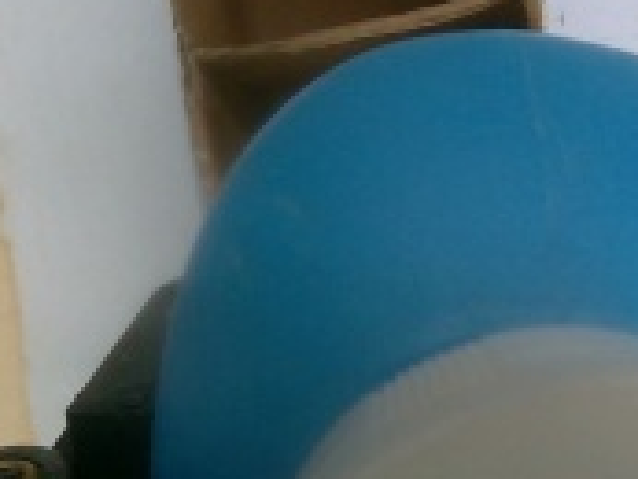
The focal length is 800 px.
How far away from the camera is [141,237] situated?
0.414 m

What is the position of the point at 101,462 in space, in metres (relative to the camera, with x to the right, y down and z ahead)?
(-0.025, 0.026, 0.092)

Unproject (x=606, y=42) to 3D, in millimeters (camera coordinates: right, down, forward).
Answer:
(140, -96, 383)

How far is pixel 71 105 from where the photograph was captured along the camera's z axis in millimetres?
412

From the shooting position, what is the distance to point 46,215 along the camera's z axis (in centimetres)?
41.8

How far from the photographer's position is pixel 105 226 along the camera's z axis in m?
0.415

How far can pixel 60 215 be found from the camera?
0.417 m

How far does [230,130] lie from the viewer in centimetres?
25.7

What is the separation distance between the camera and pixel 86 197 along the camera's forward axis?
16.33 inches

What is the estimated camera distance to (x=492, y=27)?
0.766ft

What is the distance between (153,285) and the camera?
41.5 cm
